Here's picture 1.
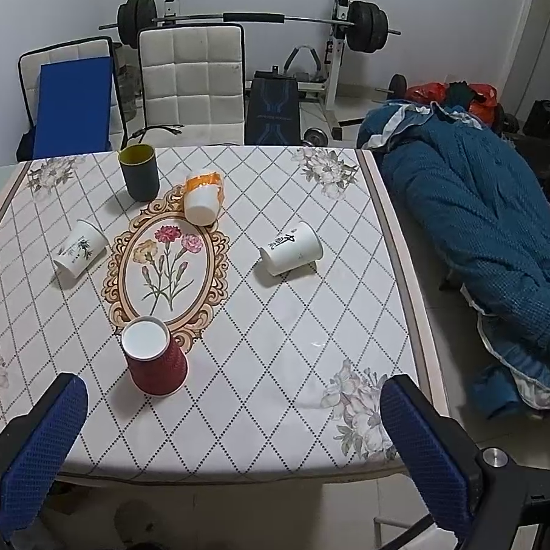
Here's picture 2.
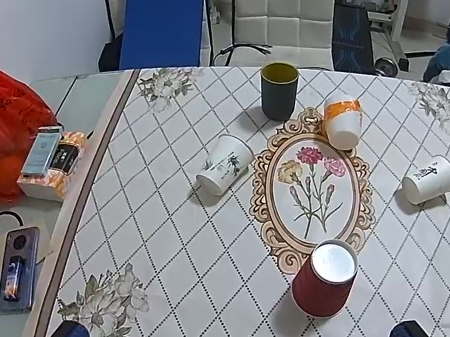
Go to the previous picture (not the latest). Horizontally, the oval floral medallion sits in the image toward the left.
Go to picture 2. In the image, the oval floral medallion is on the right.
